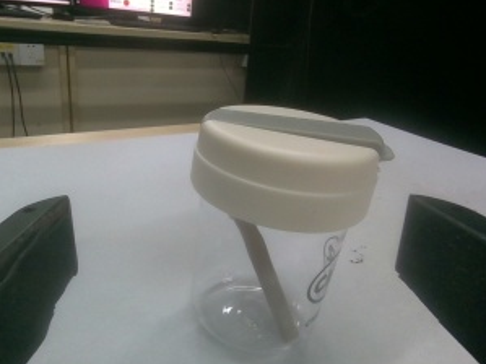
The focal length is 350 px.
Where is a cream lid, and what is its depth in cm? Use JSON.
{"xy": [291, 182], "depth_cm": 13.0}
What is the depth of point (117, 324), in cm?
19.4
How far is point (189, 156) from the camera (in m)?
0.431
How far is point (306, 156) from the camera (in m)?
0.128
